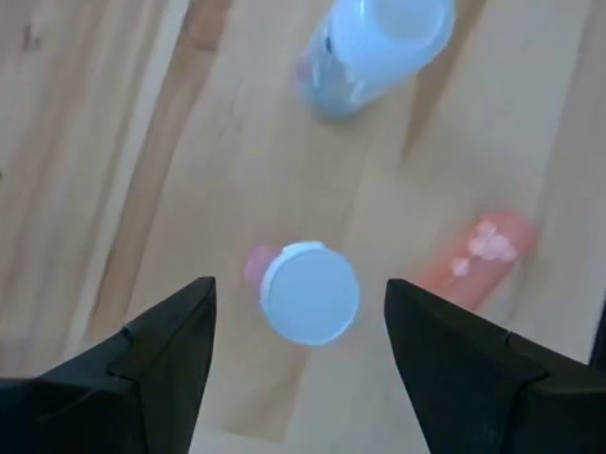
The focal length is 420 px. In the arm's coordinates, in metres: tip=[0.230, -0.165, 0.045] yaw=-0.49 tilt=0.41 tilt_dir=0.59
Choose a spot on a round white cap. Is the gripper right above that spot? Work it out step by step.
Round white cap: pixel (310, 286)
Where the gripper would land: (309, 299)
Error right in the image ≈ -0.002 m
Error up in the image ≈ 0.004 m
Image right, in the arm's axes = (cos(yaw), sin(yaw)) = (cos(-0.49), sin(-0.49)) = (0.882, -0.471)
Image up, in the arm's axes = (-sin(yaw), cos(yaw)) = (0.471, 0.882)
Move = error right × image right + error up × image up = -0.002 × (0.882, -0.471) + 0.004 × (0.471, 0.882) = (0.000, 0.004) m
Target = tip + move = (0.230, -0.165) + (0.000, 0.004) = (0.230, -0.161) m
Distance to move = √(0.000² + 0.004²) = 0.004 m
Lined up (within 0.02 m)? 0.004 < 0.02, so yes
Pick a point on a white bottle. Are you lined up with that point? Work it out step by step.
White bottle: pixel (384, 32)
Where the gripper would land: (309, 299)
Error right in the image ≈ 0.020 m
Error up in the image ≈ 0.072 m
Image right, in the arm's axes = (cos(yaw), sin(yaw)) = (cos(-0.49), sin(-0.49)) = (0.882, -0.471)
Image up, in the arm's axes = (-sin(yaw), cos(yaw)) = (0.471, 0.882)
Move = error right × image right + error up × image up = 0.020 × (0.882, -0.471) + 0.072 × (0.471, 0.882) = (0.052, 0.054) m
Target = tip + move = (0.230, -0.165) + (0.052, 0.054) = (0.282, -0.111) m
Distance to move = √(0.052² + 0.054²) = 0.075 m
Lined up (within 0.02 m)? 0.075 ≥ 0.02, so no
